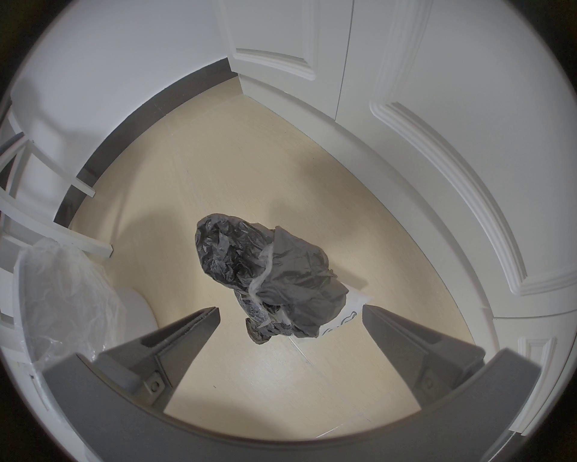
Find the distance between pixel (x=359, y=229) and the camera. Reply in plain English. The range from the camera to pixel (x=359, y=229) is 24.3 cm.
what depth is pixel (x=406, y=278) at
Reply in plain English. From where the picture was taken, pixel (x=406, y=278) is about 21.3 cm away.
Which is farther away in this picture, pixel (x=223, y=221) or pixel (x=364, y=154)? Reply in plain English. Ranking pixel (x=223, y=221) and pixel (x=364, y=154) by depth, the farther comes out as pixel (x=364, y=154).
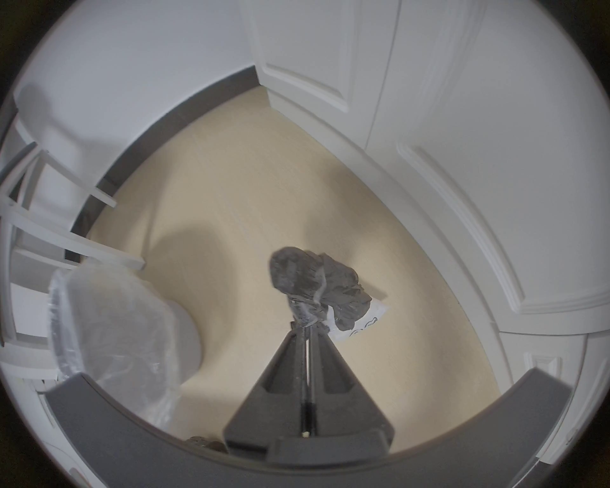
Find the distance between pixel (x=251, y=122) and the camera. Reply in plain English. The range from the camera to pixel (x=251, y=122) is 42.1 cm.
what depth is pixel (x=239, y=220) at
Reply in plain English. From where the picture was taken, pixel (x=239, y=220) is about 32.8 cm away.
Which is farther away in this picture, pixel (x=408, y=122) or pixel (x=226, y=274)? Reply in plain English. Ranking pixel (x=408, y=122) and pixel (x=226, y=274) by depth, the farther comes out as pixel (x=226, y=274).
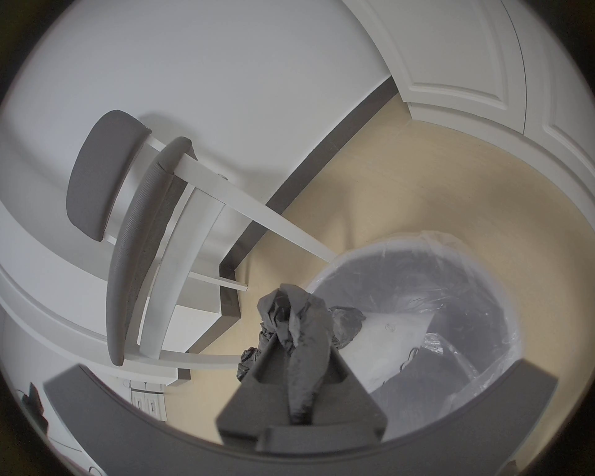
Find the distance between pixel (x=169, y=168) and the camera. Reply in plain English. The range from the camera to pixel (x=169, y=168) is 11.7 cm.
what depth is pixel (x=242, y=300) at
Reply in plain English. From where the picture was taken, pixel (x=242, y=300) is about 68.1 cm away.
Which is farther away in this picture, pixel (x=363, y=260) or pixel (x=431, y=145)? Reply in plain English. Ranking pixel (x=363, y=260) and pixel (x=431, y=145) by depth, the farther comes out as pixel (x=431, y=145).
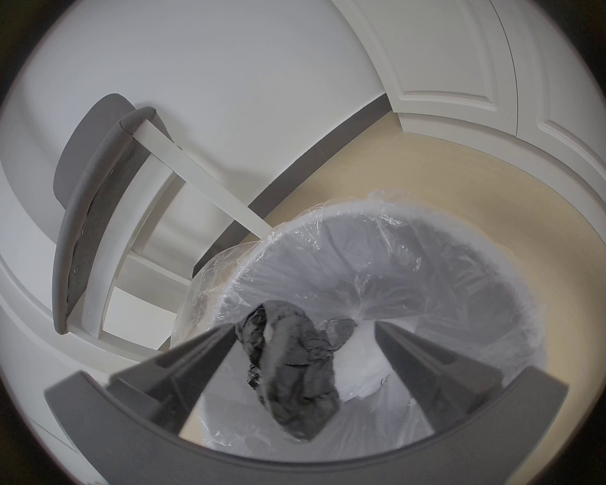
Find the distance between pixel (x=173, y=126) and the camera. Reply in plain English. The range from the camera to pixel (x=173, y=126) is 38.8 cm.
what depth is pixel (x=167, y=260) at
Reply in plain English. From where the picture was taken, pixel (x=167, y=260) is about 59.7 cm away.
